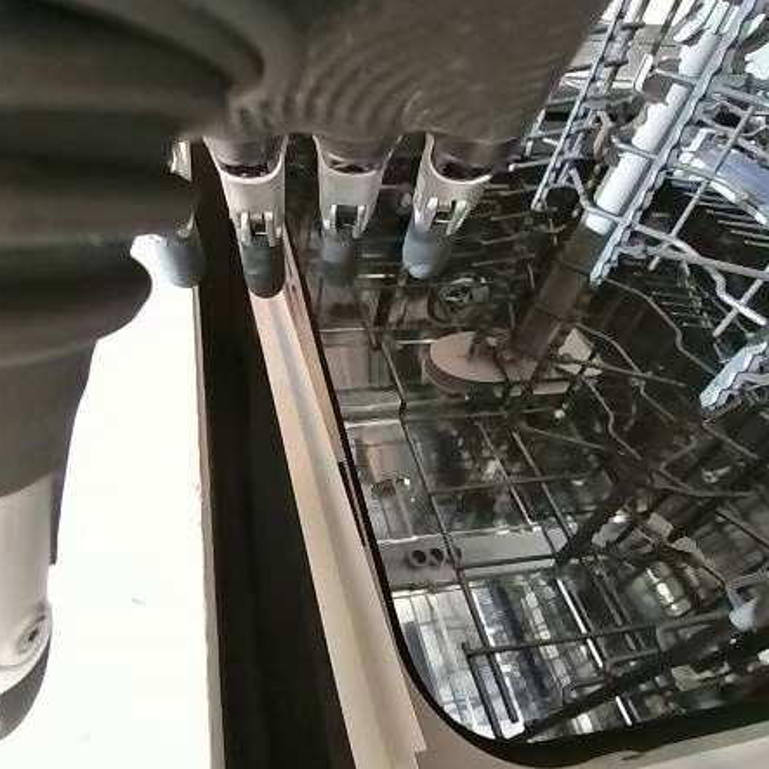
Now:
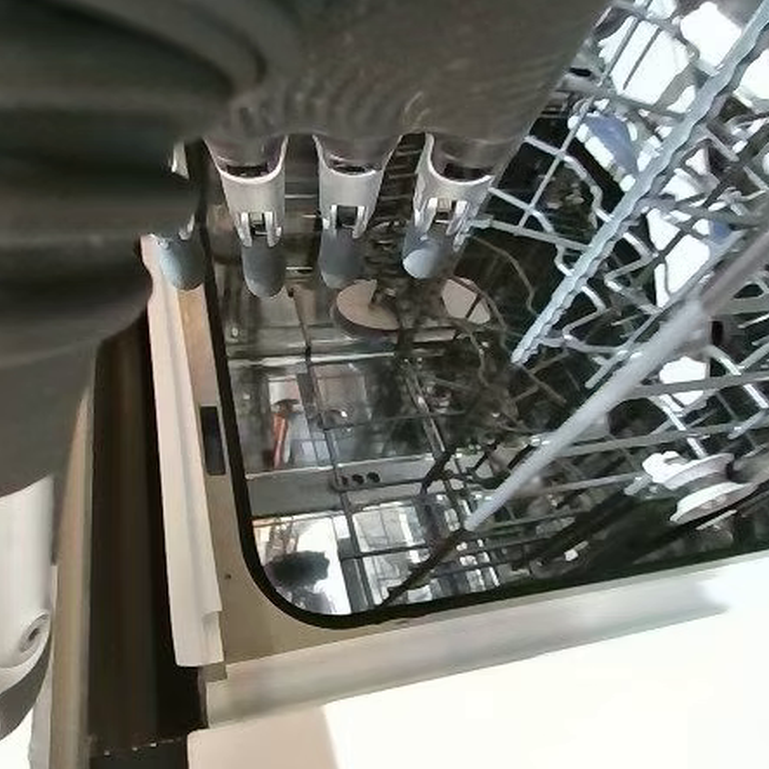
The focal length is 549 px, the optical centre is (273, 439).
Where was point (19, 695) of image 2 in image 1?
on the gripper
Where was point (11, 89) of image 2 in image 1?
on the gripper
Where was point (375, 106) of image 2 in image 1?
on the gripper
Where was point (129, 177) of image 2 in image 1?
on the gripper
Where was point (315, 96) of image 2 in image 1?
on the gripper
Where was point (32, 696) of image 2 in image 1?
on the gripper
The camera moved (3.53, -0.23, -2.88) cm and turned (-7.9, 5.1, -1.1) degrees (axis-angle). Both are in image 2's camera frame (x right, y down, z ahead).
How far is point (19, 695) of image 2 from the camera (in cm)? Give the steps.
Match in image 1: it moves with the camera, so can't triangulate
Depth ≈ 8.4 cm
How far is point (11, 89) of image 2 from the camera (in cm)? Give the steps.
Match in image 1: it moves with the camera, so can't triangulate
Depth ≈ 4.5 cm
